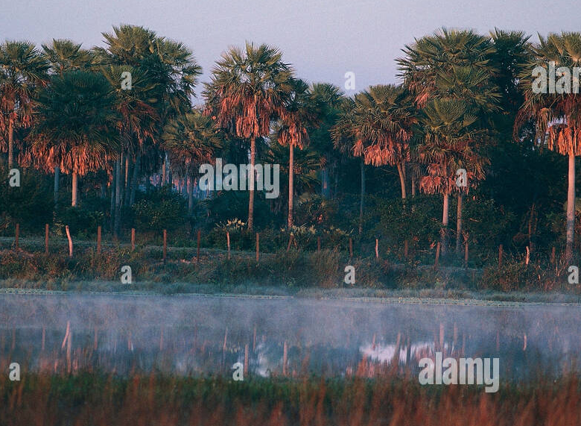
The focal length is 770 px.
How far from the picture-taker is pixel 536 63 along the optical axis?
1421 inches

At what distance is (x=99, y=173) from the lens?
53.9m

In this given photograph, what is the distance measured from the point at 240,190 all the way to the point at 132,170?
29.7 ft

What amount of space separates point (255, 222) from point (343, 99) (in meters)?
10.7

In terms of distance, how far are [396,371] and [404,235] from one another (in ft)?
91.1

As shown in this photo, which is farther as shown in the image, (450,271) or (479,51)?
(479,51)

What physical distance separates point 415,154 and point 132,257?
18.6 metres

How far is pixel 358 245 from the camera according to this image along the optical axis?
40.3 meters

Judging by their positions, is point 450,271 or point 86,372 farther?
point 450,271

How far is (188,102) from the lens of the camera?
52.1m

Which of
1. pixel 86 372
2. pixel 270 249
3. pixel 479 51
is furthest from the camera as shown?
pixel 479 51

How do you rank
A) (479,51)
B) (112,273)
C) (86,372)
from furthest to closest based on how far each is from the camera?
1. (479,51)
2. (112,273)
3. (86,372)

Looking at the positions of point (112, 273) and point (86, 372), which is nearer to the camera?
point (86, 372)

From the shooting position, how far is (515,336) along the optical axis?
53.6ft

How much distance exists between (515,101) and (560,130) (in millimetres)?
12799

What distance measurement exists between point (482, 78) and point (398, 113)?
16.8 ft

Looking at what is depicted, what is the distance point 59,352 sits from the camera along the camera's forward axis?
1142 cm

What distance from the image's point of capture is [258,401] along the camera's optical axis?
8.00 metres

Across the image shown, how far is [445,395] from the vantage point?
26.1 feet

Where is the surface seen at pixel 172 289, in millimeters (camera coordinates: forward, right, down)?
(25588, -3958, 2546)

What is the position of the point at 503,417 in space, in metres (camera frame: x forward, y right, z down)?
(7.46, 2.01, 1.94)

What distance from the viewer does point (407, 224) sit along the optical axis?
3708 centimetres

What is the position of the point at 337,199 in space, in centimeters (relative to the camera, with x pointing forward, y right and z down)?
(5463, 331, -95)
